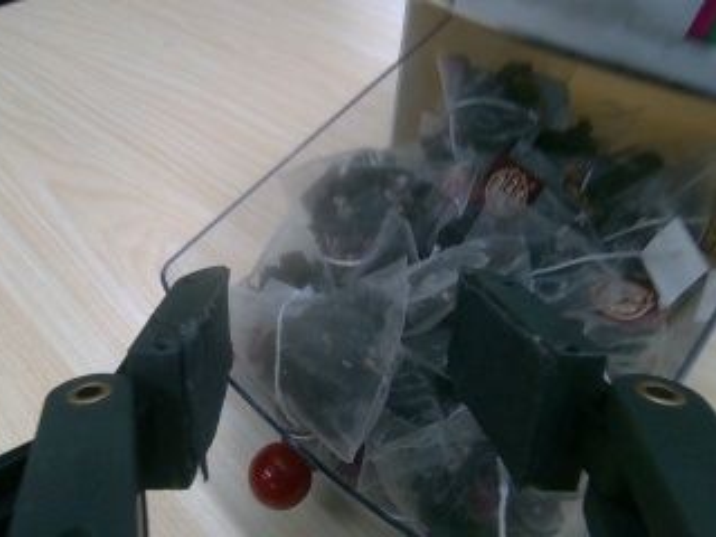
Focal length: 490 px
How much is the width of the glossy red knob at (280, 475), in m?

About 0.017 m, judging by the image.

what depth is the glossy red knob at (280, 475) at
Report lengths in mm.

Maybe 128 mm.

